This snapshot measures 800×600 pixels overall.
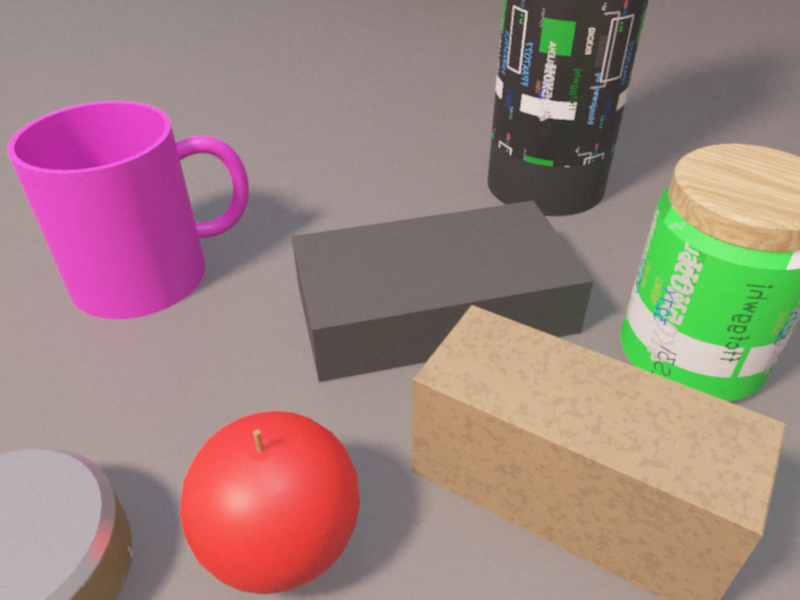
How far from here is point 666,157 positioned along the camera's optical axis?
536 millimetres

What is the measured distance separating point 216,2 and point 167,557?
75.0cm

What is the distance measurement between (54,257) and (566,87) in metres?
0.319

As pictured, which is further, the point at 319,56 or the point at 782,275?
the point at 319,56

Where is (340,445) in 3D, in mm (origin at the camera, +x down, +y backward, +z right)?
(58, -266, -24)

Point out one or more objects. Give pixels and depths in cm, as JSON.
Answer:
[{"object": "jar", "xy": [719, 272], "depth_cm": 29.0}]

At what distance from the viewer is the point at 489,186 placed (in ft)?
1.640

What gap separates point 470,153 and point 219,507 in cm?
38.3

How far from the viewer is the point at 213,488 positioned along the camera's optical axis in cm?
23.8

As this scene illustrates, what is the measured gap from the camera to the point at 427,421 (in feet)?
0.924

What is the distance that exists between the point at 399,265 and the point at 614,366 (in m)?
0.136

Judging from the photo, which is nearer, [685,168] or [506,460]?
[506,460]

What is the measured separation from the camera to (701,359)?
0.321 meters

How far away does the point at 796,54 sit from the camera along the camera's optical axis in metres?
0.699

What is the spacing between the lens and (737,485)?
0.231 m

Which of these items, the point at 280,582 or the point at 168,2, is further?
the point at 168,2

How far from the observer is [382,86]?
25.34 inches

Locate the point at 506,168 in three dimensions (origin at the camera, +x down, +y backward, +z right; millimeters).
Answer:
(-92, -468, 75)
